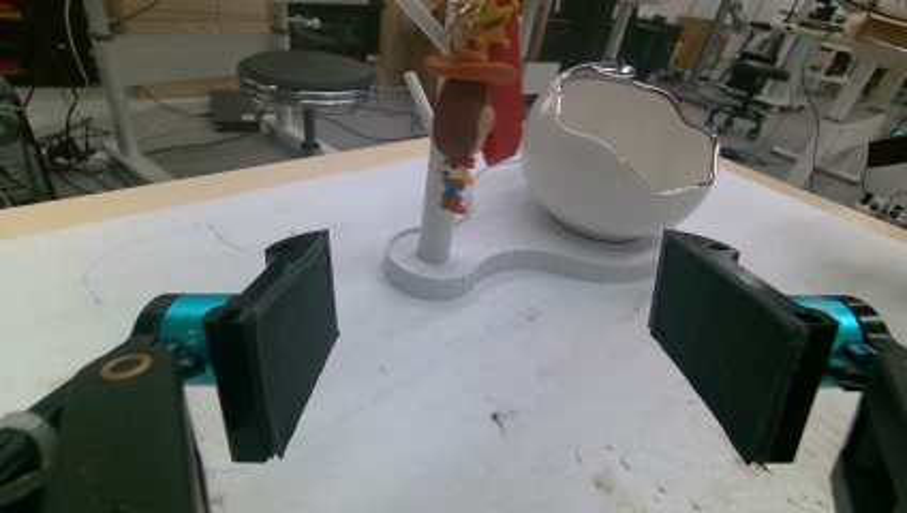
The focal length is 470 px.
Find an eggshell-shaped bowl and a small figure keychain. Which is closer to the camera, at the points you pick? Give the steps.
Eggshell-shaped bowl: pixel (619, 159), depth ≈ 27.5 cm
Small figure keychain: pixel (473, 73), depth ≈ 19.3 cm
Depths: 19.3 < 27.5
Closer: small figure keychain
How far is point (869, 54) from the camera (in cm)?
202.8
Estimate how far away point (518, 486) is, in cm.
18.6
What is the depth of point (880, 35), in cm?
191.2
